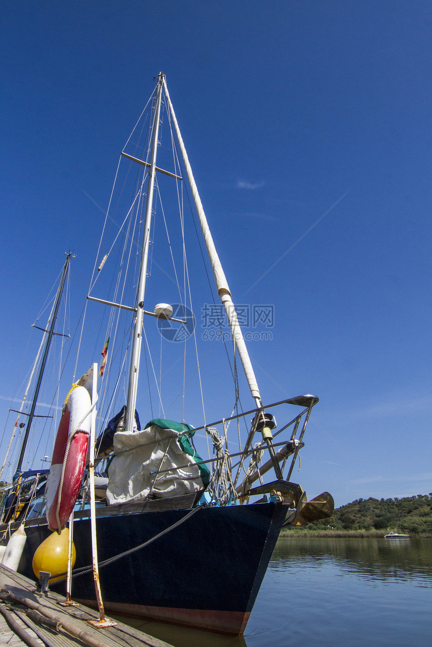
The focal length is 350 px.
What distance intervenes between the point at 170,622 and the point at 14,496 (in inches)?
384

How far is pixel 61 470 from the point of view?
6.43m

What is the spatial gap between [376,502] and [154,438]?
251ft

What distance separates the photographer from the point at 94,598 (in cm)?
734

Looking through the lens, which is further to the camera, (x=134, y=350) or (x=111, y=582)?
(x=134, y=350)

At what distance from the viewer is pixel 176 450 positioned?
7.43 meters

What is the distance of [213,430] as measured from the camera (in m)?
6.93

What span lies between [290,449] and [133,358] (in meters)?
6.38

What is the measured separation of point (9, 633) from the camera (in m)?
4.14

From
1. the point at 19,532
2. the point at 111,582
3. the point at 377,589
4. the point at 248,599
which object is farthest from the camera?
the point at 377,589

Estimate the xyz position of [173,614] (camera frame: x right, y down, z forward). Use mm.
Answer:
(-746, 5056, 6113)

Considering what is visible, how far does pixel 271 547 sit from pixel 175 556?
5.56ft

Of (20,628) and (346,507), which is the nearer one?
(20,628)

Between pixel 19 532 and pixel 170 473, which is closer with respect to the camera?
pixel 170 473

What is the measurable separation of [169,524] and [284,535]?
65018mm

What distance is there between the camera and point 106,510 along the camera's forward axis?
7.46 metres

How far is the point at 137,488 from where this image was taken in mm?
7582

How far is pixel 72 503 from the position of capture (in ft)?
18.5

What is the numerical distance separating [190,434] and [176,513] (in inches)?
66.7

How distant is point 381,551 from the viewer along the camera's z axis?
26391mm

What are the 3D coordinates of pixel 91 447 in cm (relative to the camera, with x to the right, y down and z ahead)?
(-183, 182, 517)

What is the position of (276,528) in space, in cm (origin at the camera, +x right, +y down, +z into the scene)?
(98, 334, 573)

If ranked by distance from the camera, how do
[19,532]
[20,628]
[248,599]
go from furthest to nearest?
1. [19,532]
2. [248,599]
3. [20,628]
